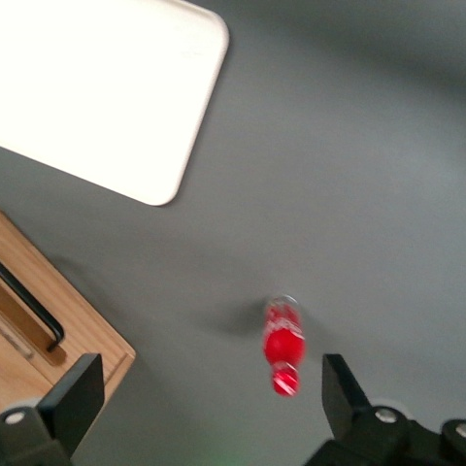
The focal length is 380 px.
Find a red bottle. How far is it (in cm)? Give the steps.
Pixel: (283, 342)
Edge pixels: (263, 346), (304, 346)
Apparent size = 304 − 263 = 41 px
True size ≈ 5.0 cm
Distance = focal length × true size / apparent size = 380 × 5.0 / 41 = 46.3 cm
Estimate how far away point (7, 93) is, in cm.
52.8
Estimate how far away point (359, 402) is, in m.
0.105
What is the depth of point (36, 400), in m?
0.415
